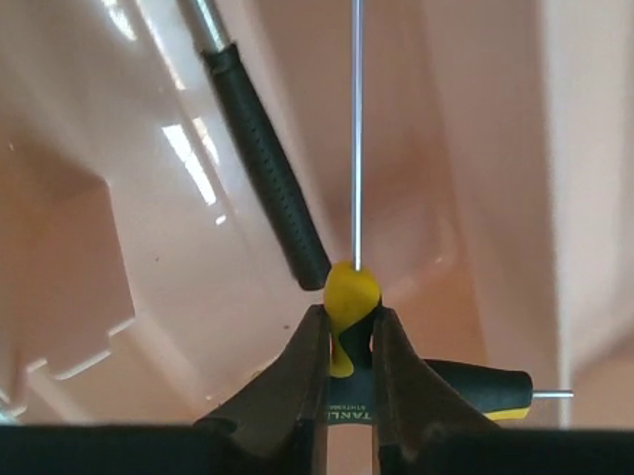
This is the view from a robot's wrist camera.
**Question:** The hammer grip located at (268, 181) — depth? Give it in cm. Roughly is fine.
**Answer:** Around 27 centimeters.

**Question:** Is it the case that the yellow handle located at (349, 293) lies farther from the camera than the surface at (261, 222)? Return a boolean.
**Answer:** False

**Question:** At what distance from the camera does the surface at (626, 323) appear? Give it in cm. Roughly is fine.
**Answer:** Around 25 centimeters.

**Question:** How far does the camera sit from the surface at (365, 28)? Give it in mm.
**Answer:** Around 259 millimeters.

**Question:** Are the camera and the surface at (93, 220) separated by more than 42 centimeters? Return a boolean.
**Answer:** False

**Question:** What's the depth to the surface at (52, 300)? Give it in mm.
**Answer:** Around 185 millimeters.

